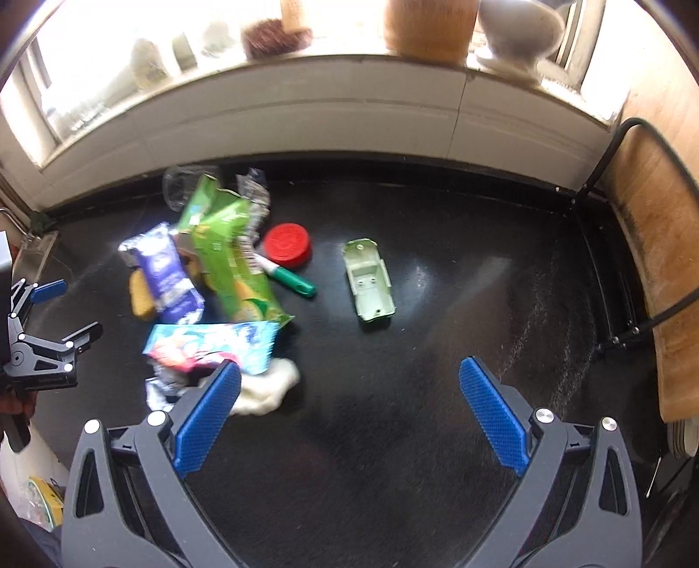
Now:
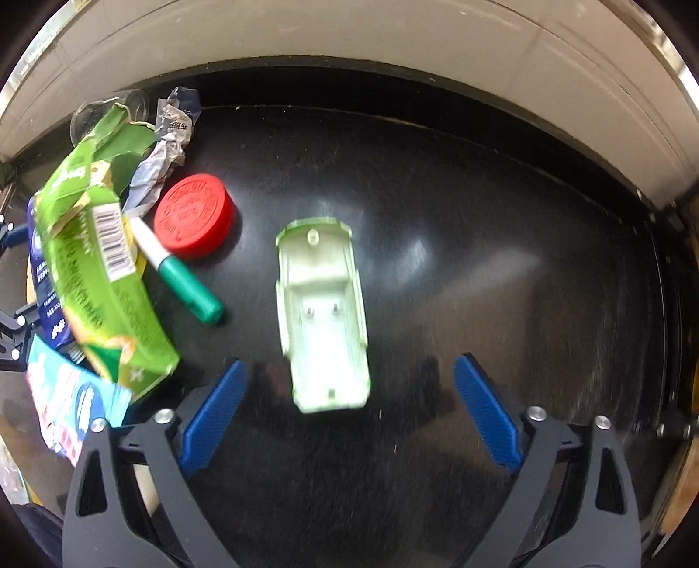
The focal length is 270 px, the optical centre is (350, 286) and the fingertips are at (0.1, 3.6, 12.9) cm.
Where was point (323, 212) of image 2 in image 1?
[362, 237]
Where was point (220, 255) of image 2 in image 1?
[304, 266]
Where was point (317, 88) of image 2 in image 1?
[339, 170]
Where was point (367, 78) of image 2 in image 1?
[366, 163]
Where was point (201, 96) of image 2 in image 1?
[266, 174]
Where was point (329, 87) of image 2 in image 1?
[346, 169]
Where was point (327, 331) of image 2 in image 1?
[369, 288]
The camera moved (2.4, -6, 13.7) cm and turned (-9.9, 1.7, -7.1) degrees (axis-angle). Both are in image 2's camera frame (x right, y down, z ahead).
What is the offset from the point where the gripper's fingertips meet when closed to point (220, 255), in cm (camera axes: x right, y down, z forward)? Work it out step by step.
In image 1: (304, 266)
Lens distortion: too large to triangulate
Estimated depth ≈ 13.5 cm
Right of the camera ≈ -7.2 cm
Down from the camera ≈ -1.7 cm
From the fingertips = (right, down, depth) − fingertips = (-7.2, -1.7, 13.5) − (0.1, 3.6, 12.9) = (-7.3, -5.3, 0.6) cm
Between the fingers? no
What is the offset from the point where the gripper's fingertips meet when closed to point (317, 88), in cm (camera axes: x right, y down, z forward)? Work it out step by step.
In image 1: (339, 170)
Lens distortion: too large to triangulate
Estimated depth ≈ 15.3 cm
Right of the camera ≈ -2.4 cm
Down from the camera ≈ -14.1 cm
From the fingertips = (right, down, depth) − fingertips = (-2.4, -14.1, 15.3) − (0.1, 3.6, 12.9) = (-2.5, -17.7, 2.4) cm
Between the fingers? no
